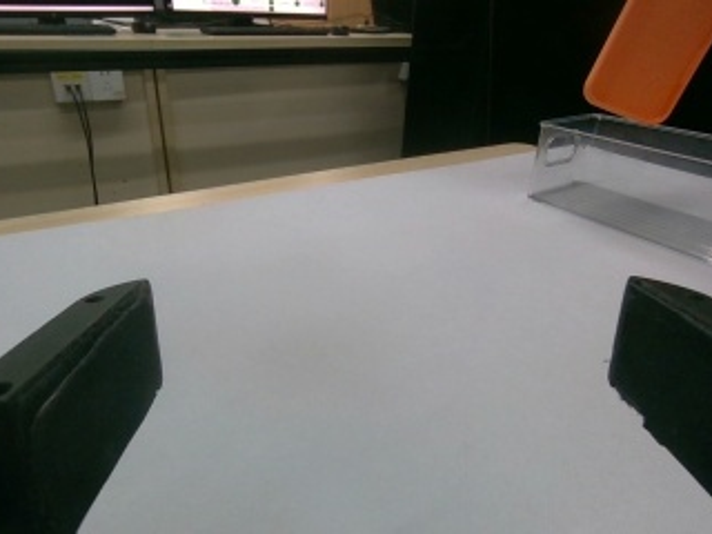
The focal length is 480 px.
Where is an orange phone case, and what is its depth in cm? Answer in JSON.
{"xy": [664, 32], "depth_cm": 38.8}
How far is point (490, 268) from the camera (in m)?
0.348
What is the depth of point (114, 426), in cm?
7.5
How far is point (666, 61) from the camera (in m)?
0.392
